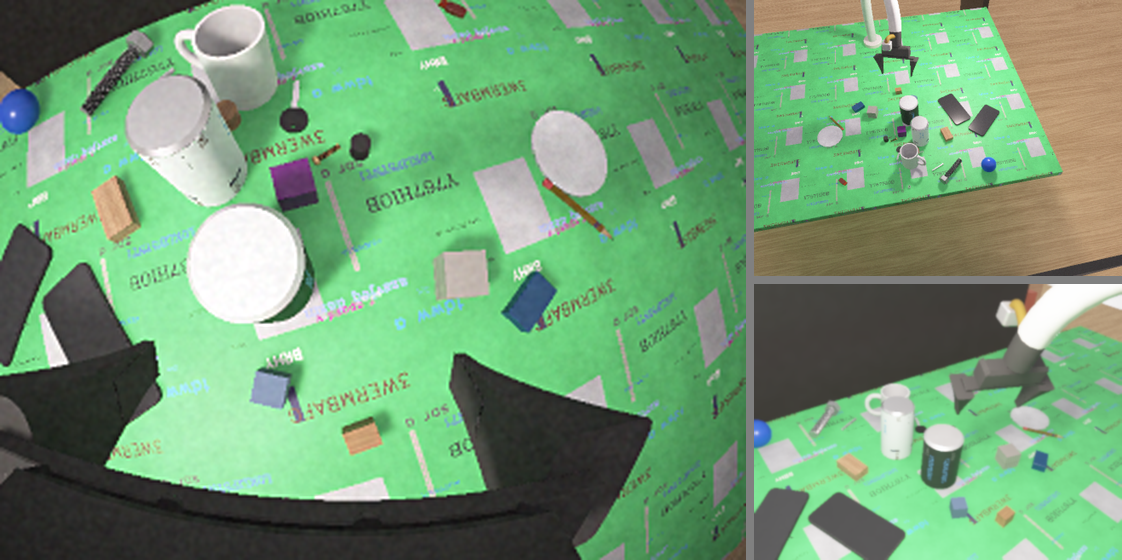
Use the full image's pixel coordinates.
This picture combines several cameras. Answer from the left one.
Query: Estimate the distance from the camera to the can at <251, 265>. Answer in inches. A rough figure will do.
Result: The camera is separated from the can at <251, 265> by 9 inches.
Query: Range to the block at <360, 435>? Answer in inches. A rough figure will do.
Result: The range from the camera to the block at <360, 435> is 12 inches.
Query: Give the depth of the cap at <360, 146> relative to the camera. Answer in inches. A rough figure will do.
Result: The cap at <360, 146> has a depth from the camera of 13 inches.
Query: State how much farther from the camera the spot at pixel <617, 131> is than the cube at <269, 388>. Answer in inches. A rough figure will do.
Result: Along the optical axis, the spot at pixel <617, 131> is offset behind the cube at <269, 388> by 3 inches.
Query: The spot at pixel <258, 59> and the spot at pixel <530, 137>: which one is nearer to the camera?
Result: Between the spot at pixel <258, 59> and the spot at pixel <530, 137>, the one closer to the camera is the spot at pixel <258, 59>.
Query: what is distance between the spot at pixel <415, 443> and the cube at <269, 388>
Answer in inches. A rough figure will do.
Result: The real-world distance between the spot at pixel <415, 443> and the cube at <269, 388> is approximately 5 inches.
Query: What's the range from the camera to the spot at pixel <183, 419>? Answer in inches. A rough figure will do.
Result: The distance between the lens and the spot at pixel <183, 419> is 12 inches.
